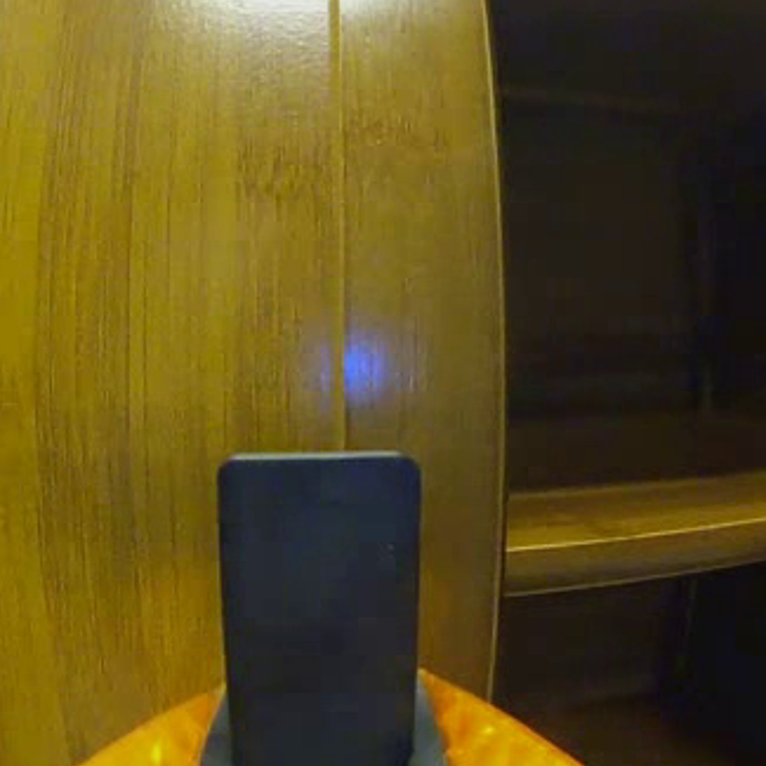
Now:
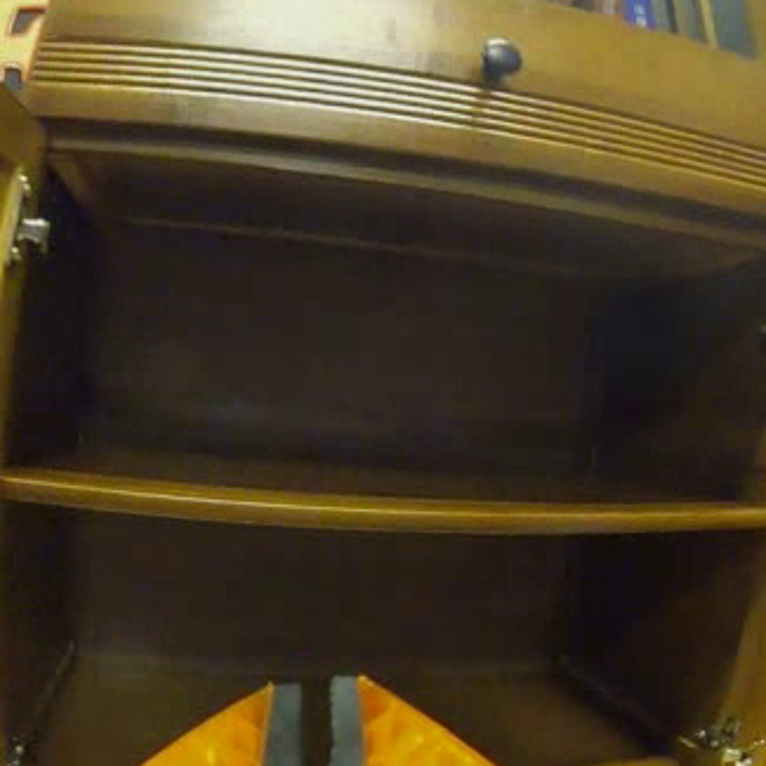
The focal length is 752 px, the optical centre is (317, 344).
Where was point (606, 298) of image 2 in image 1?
[698, 149]
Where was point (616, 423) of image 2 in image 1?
[741, 330]
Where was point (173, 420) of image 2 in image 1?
hidden
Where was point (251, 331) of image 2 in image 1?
hidden
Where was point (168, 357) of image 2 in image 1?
hidden
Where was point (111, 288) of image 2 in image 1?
out of view
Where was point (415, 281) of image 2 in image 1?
hidden
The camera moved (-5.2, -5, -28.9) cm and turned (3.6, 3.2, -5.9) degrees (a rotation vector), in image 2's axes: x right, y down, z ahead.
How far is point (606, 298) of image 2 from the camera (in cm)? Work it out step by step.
In image 1: (698, 149)
Lens distortion: too large to triangulate
Depth by eye ≈ 84.2 cm
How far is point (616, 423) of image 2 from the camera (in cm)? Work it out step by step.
In image 1: (741, 330)
Lens distortion: too large to triangulate
Depth by eye ≈ 80.4 cm
